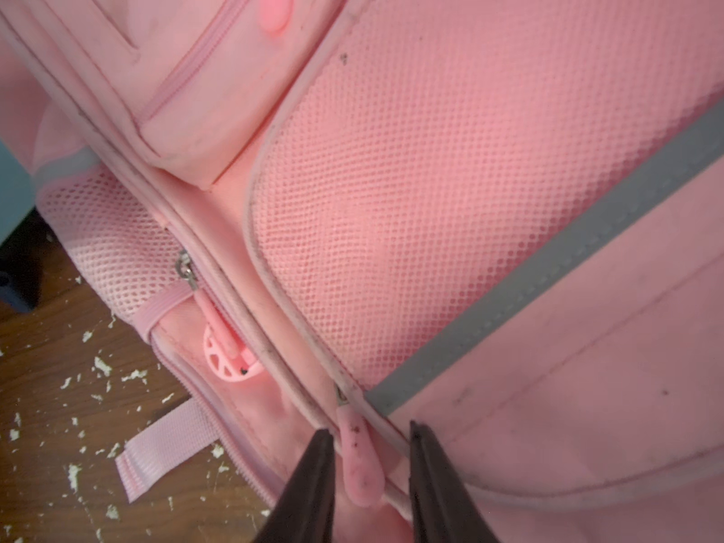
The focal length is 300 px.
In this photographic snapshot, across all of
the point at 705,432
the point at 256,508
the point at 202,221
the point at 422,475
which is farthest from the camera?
the point at 256,508

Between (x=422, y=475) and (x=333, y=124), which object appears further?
(x=333, y=124)

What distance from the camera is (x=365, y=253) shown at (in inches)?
4.45

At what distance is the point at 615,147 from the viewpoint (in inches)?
3.64

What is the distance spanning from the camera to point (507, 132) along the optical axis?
0.099m

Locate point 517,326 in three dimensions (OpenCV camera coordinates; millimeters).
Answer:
(51, 17, 103)

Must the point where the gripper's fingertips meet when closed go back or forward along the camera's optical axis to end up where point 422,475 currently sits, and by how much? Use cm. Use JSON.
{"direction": "back", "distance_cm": 2.1}

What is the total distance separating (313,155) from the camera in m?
0.115

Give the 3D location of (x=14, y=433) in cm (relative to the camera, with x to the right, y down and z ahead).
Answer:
(-26.5, 11.5, 21.9)

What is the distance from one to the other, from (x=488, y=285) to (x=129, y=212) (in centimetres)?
16.3

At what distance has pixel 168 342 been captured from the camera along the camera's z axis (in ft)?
0.449

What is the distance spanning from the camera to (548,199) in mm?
98

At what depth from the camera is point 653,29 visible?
3.50 inches

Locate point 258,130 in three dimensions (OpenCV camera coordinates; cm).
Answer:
(-4.4, -5.6, 12.8)

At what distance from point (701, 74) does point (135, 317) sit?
0.215 metres

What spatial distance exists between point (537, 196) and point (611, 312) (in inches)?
1.56

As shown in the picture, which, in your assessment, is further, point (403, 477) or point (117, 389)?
point (117, 389)

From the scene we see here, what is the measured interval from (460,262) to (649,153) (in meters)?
0.058

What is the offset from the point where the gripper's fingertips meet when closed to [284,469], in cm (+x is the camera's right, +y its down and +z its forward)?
(-3.0, 3.0, 3.6)

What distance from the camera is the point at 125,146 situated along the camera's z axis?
126 millimetres

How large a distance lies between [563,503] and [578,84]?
131mm

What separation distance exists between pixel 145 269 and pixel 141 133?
5.6 cm

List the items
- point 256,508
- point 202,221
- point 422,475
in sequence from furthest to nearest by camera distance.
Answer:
point 256,508, point 202,221, point 422,475

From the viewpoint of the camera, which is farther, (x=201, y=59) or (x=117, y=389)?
(x=117, y=389)

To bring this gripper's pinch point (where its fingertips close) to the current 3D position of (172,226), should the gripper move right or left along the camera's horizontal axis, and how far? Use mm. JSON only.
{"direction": "left", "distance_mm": 79}

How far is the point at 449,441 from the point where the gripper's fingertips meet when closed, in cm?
4.3

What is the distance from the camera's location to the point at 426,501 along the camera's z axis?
68mm
